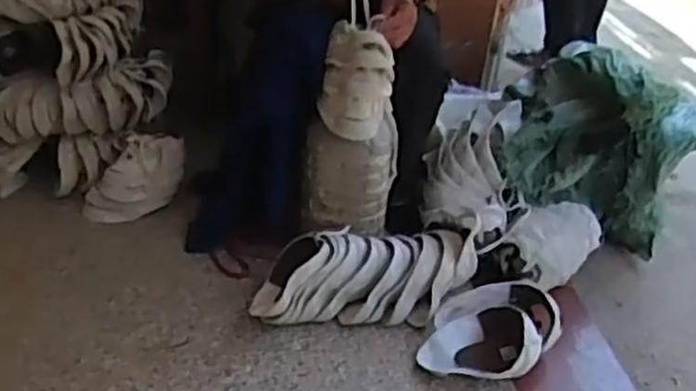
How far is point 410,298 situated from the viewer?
1.422 metres

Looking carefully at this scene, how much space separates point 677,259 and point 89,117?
1487 millimetres

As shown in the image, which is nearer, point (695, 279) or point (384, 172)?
point (384, 172)

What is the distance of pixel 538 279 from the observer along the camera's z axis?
1542 mm

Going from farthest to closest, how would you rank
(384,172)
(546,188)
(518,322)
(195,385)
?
1. (546,188)
2. (384,172)
3. (518,322)
4. (195,385)

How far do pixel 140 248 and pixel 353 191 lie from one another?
0.480m

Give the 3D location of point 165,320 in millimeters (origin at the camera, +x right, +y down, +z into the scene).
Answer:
(-346, 236, 1376)

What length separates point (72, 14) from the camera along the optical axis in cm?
174.0

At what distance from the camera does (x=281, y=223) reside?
62.89 inches

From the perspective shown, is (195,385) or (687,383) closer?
(195,385)

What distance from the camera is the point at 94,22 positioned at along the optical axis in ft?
5.843

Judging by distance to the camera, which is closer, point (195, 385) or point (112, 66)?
point (195, 385)

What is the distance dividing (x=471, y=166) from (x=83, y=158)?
909mm

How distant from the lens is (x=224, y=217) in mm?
1666

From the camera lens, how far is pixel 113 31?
1837mm

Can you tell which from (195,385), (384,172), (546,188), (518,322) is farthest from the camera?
(546,188)

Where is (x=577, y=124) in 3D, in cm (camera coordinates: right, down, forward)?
(53.4, -15.8, 183.1)

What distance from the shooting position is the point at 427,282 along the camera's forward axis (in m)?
1.435

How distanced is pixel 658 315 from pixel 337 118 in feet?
2.694

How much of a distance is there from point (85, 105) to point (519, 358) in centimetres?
112.2

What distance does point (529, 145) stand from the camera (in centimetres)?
179.7

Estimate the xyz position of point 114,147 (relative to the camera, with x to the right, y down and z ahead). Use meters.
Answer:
(-0.579, -0.116, 1.842)

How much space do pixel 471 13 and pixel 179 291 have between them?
1472mm
